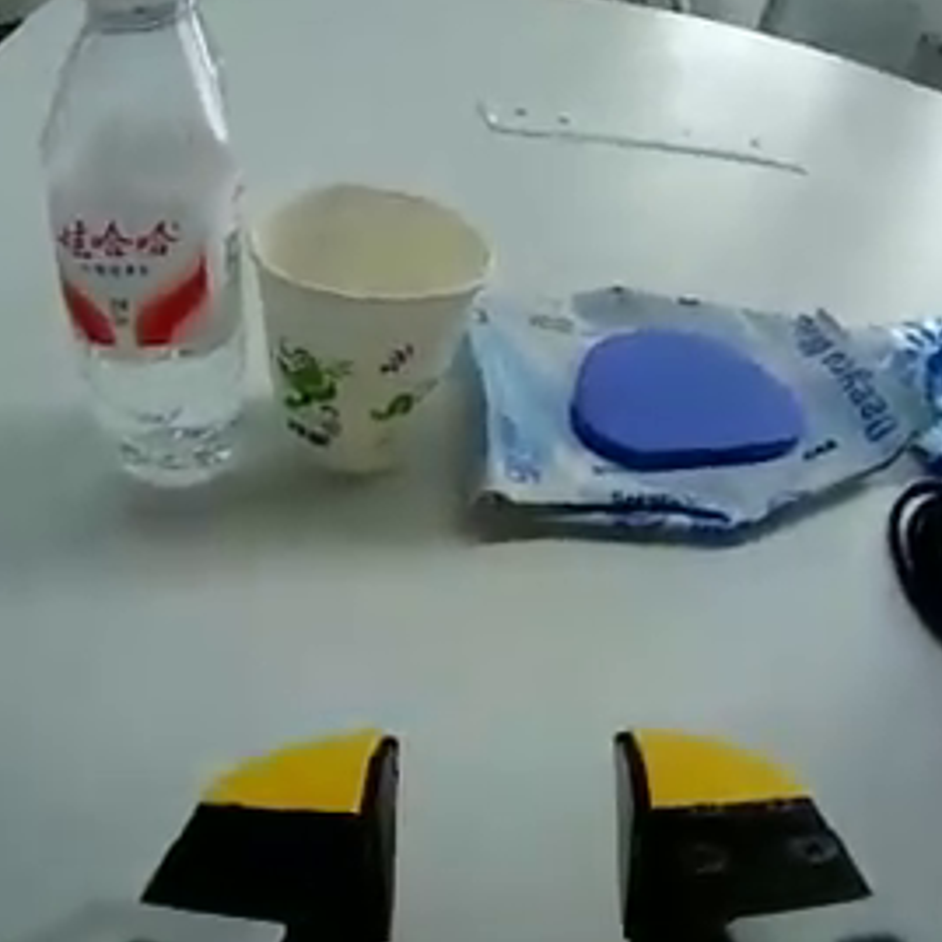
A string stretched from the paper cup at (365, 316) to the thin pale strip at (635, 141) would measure 41 centimetres.
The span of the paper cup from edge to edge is 6 centimetres.
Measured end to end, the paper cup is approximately 9 centimetres.
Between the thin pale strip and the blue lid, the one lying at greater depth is the thin pale strip.
